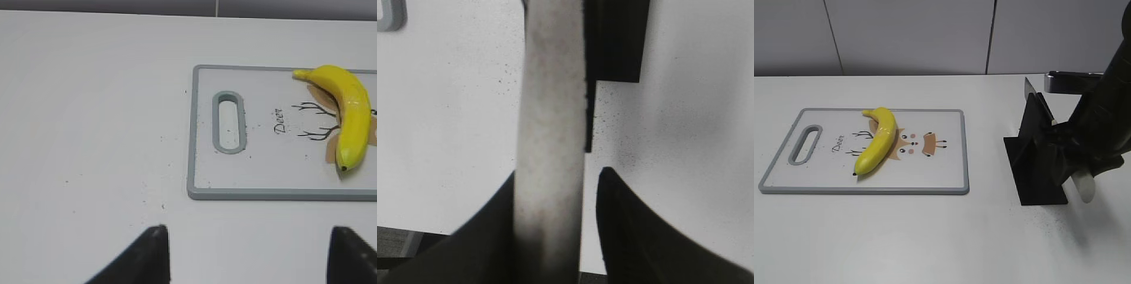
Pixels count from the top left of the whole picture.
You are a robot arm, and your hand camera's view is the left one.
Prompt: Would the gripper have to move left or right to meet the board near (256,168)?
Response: right

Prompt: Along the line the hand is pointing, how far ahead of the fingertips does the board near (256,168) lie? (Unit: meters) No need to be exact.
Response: 0.31 meters

